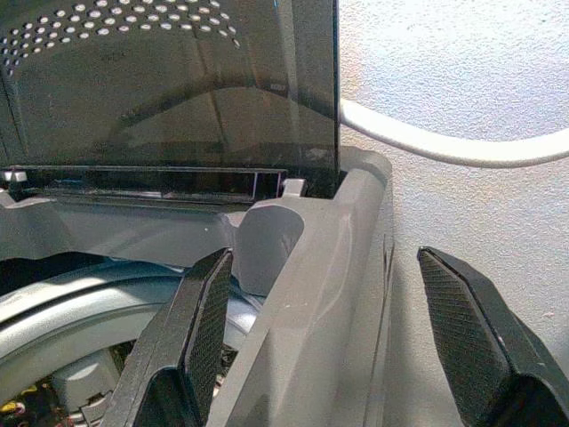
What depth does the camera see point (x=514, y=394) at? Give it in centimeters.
Estimated at 6.8 centimeters.
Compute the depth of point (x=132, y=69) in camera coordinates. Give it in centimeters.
About 31.0 centimeters from the camera.
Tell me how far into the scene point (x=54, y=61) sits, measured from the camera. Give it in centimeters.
33.9 centimeters from the camera.
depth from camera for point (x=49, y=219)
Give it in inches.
I'd estimate 15.1 inches.
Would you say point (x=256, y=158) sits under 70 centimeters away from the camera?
yep
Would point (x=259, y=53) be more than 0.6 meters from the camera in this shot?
nope
